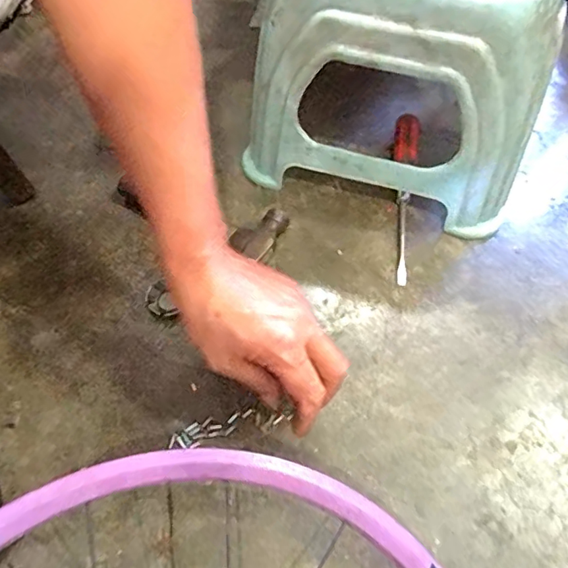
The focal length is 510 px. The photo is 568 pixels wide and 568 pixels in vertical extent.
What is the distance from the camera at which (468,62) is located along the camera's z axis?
38.4cm

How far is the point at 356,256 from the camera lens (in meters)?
0.510

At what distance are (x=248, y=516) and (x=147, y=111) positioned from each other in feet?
0.983

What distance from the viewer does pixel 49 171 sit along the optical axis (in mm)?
556

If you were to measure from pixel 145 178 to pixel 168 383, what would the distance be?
197 millimetres

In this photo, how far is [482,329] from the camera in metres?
0.472

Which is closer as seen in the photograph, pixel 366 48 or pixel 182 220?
pixel 182 220

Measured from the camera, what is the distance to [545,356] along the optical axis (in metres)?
0.460

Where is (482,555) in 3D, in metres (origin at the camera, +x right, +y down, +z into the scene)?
(0.147, 0.200, 0.378)

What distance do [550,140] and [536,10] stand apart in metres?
0.261

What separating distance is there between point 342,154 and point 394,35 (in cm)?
11.9

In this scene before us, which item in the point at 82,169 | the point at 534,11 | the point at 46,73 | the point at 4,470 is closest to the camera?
the point at 534,11

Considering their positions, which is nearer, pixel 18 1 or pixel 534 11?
pixel 534 11

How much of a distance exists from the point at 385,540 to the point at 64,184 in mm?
460

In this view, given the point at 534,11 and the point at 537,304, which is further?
the point at 537,304

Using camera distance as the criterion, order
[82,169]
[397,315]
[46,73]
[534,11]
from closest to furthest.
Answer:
[534,11] → [397,315] → [82,169] → [46,73]

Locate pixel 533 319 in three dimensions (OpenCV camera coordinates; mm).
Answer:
(231, 33, 475)

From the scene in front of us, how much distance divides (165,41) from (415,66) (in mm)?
200

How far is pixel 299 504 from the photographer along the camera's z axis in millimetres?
400

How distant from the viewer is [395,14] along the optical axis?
38.0 cm

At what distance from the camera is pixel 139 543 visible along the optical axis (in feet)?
1.266

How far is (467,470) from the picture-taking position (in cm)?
41.1

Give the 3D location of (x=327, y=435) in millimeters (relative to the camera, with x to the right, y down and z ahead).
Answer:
(36, 126, 424)
